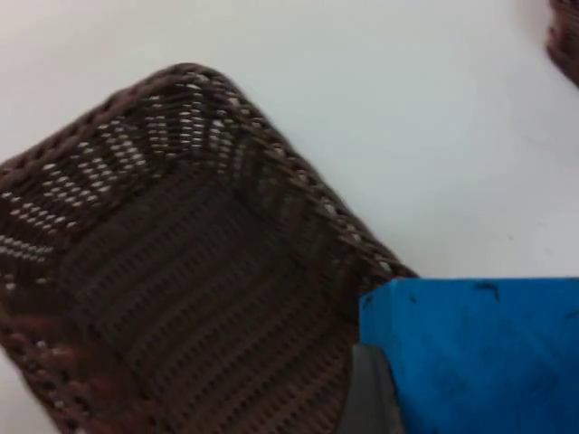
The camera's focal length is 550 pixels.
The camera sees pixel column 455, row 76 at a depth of 43 cm.
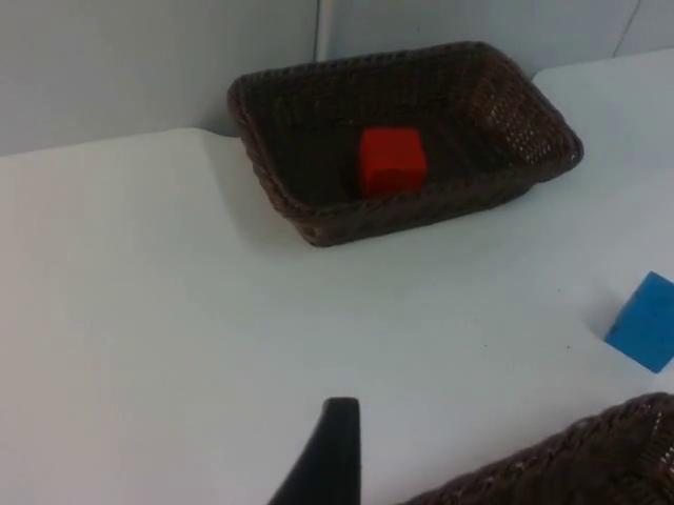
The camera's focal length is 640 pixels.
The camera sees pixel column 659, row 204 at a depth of 65 cm.
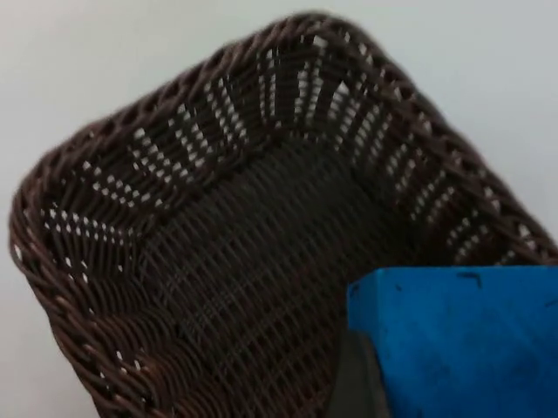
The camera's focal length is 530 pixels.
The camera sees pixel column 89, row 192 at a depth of 25 cm.
